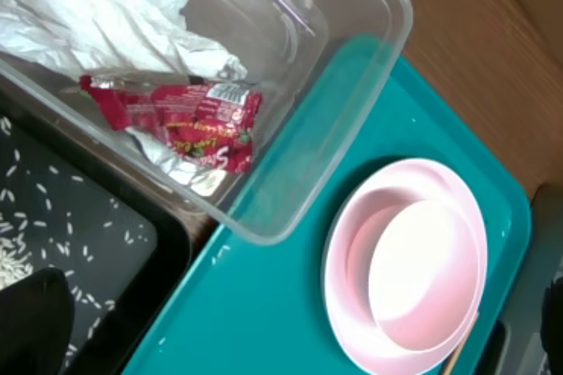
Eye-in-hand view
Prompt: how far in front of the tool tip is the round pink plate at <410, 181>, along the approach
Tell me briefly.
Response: 29.8cm forward.

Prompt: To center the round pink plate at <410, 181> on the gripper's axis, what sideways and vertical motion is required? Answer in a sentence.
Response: Move the gripper 8.8cm to the right and 16.7cm down.

